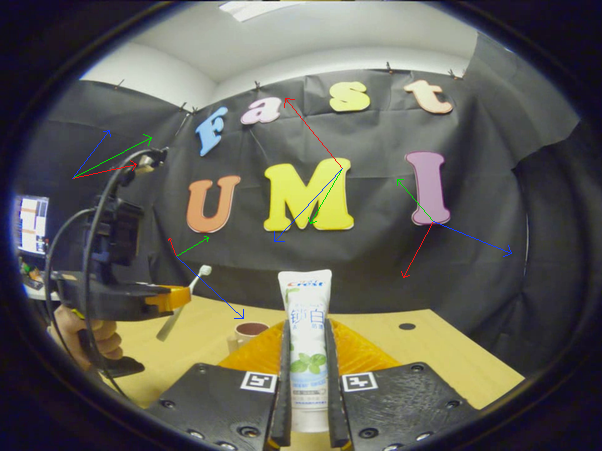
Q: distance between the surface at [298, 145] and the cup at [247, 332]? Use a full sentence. The vector from the surface at [298, 145] to the cup at [247, 332] has a length of 851 millimetres.
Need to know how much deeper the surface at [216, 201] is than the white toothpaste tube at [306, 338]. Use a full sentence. Relative to the camera, the surface at [216, 201] is deeper than the white toothpaste tube at [306, 338] by 882 millimetres.
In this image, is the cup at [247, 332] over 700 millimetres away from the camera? nope
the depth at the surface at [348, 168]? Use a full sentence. The image puts the surface at [348, 168] at a depth of 755 millimetres.
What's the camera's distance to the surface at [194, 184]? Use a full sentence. The estimated depth of the surface at [194, 184] from the camera is 1067 millimetres.
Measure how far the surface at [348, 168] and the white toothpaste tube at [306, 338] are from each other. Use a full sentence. The straight-line distance between the surface at [348, 168] and the white toothpaste tube at [306, 338] is 759 millimetres.
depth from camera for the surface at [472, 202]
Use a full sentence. The range from the camera to the surface at [472, 202] is 516 millimetres.
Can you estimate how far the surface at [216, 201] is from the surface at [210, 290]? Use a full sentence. Taking depth into account, the surface at [210, 290] and the surface at [216, 201] are 515 millimetres apart.
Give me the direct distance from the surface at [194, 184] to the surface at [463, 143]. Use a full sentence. Going straight from the surface at [194, 184] to the surface at [463, 143] covers 1398 millimetres.
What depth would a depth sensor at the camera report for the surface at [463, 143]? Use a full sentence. From the viewpoint of this photo, the surface at [463, 143] is 529 millimetres away.
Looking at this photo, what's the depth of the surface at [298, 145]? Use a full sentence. Measured from the camera, the surface at [298, 145] is 863 millimetres away.
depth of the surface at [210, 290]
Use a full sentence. The range from the camera to the surface at [210, 290] is 848 millimetres.
